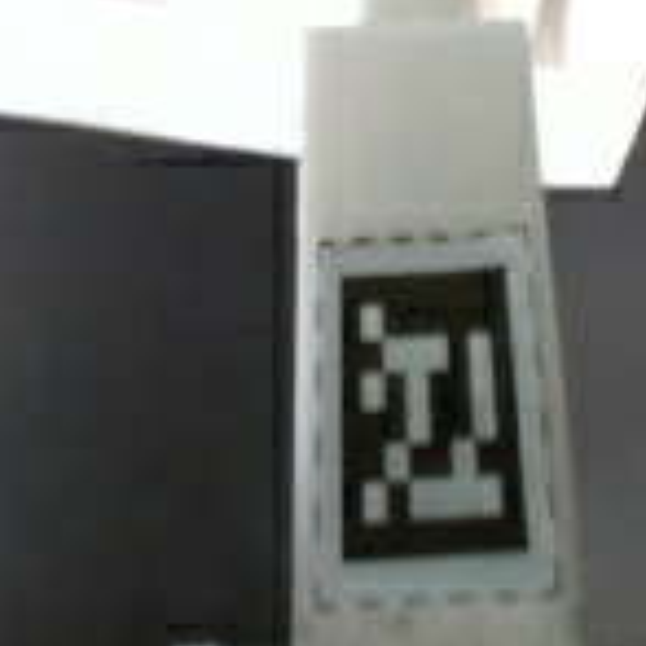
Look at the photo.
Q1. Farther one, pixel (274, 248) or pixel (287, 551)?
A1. Pixel (287, 551).

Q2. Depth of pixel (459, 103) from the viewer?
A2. Around 8.3 cm.

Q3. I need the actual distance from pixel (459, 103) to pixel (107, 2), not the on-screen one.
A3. Around 8.3 cm.

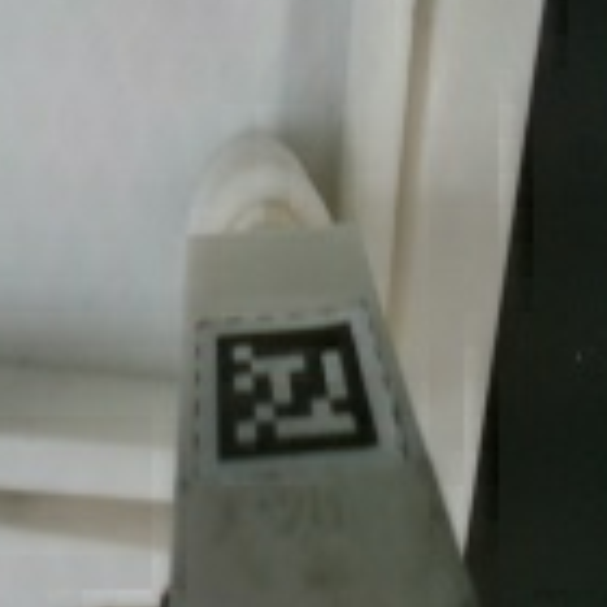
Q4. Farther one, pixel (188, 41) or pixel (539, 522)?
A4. Pixel (539, 522).

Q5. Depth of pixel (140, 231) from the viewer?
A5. Around 16.3 cm.

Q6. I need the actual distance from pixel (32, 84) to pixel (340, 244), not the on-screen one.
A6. Around 8.4 cm.

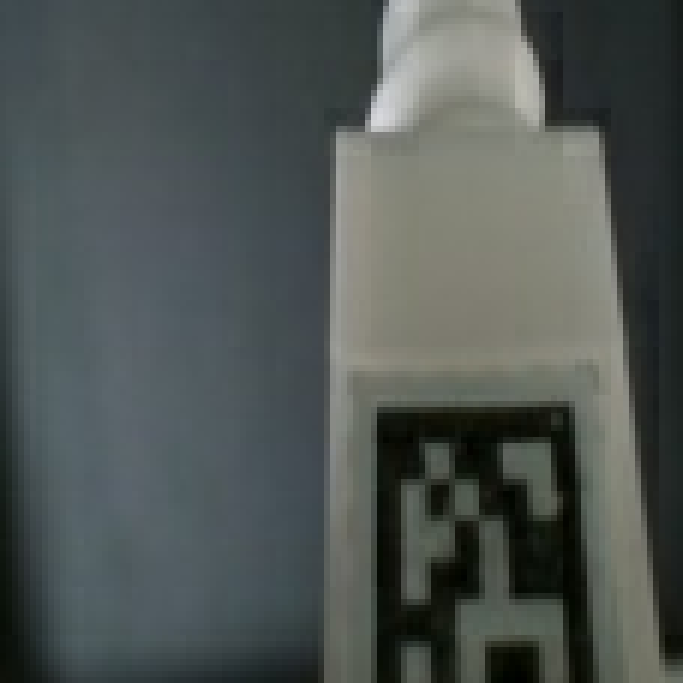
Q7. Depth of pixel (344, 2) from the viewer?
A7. Around 19.2 cm.

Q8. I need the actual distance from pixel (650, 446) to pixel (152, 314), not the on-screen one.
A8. Around 10.8 cm.

